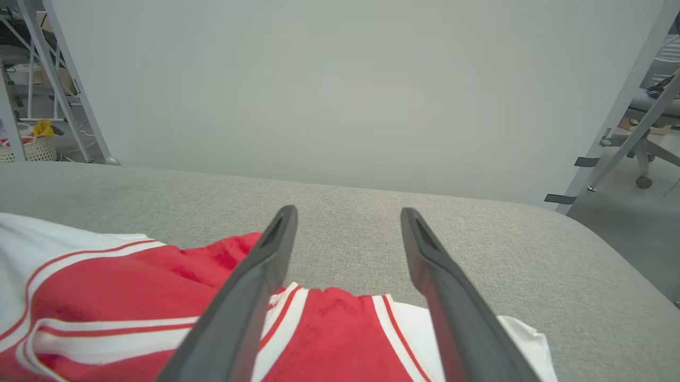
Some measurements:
<question>Farther one, the spot at pixel [84, 172] or the spot at pixel [382, 312]?</question>
<answer>the spot at pixel [84, 172]</answer>
<question>Farther one, the spot at pixel [118, 193] or the spot at pixel [420, 250]?</question>
<answer>the spot at pixel [118, 193]</answer>
<question>Farther one, the spot at pixel [274, 268] or the spot at pixel [419, 35]?</question>
<answer>the spot at pixel [419, 35]</answer>
<question>From the camera, how far is the spot at pixel [515, 138]? Roughly is fine.</question>
<answer>approximately 52 cm</answer>
